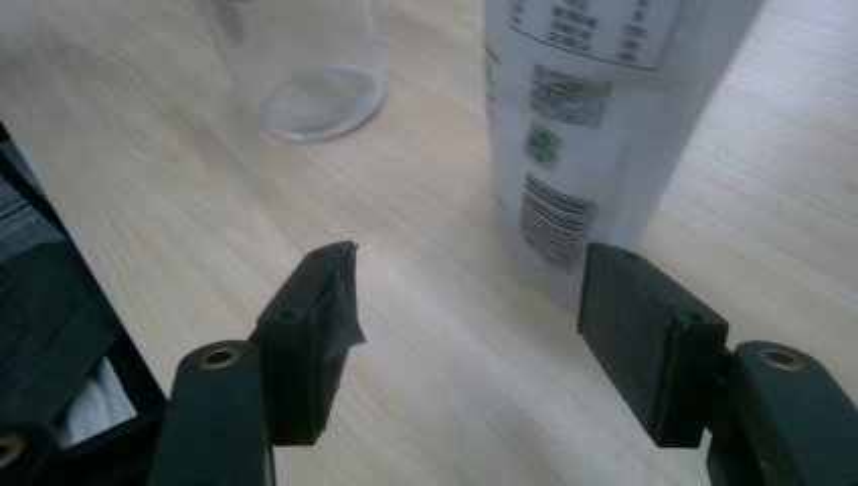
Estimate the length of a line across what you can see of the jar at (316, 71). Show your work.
Actual size ≈ 7.4 cm
Edge pixels: (229, 71), (381, 71)
Size in the image = 381 − 229 = 152 px
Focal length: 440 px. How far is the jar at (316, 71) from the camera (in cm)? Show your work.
Depth = focal length × actual size ÷ size in the image = 440 × 7.4 ÷ 152 = 21.4 cm
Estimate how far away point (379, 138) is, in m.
0.23
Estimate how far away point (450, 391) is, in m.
0.15
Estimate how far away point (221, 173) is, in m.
0.23
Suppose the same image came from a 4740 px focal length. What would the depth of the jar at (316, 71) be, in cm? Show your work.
Depth = focal length × actual size ÷ size in the image = 4740 × 7.4 ÷ 152 = 230.8 cm
